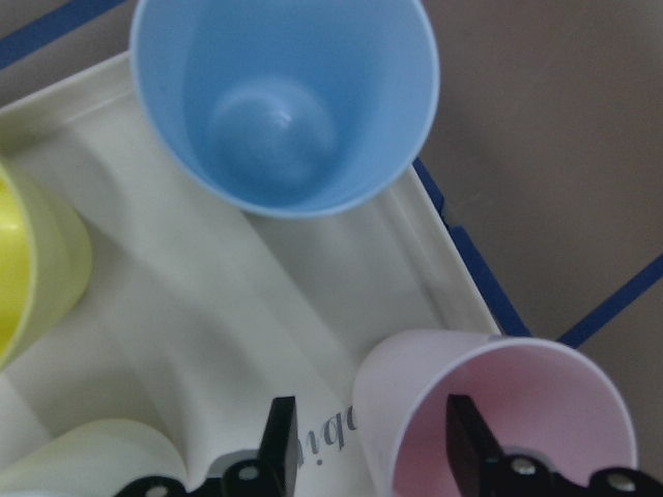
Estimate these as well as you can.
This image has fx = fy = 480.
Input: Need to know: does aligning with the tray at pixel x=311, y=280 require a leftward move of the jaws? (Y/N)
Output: Y.
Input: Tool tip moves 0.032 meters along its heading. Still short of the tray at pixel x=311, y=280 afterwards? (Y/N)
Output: Y.
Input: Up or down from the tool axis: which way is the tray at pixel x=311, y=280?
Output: Up.
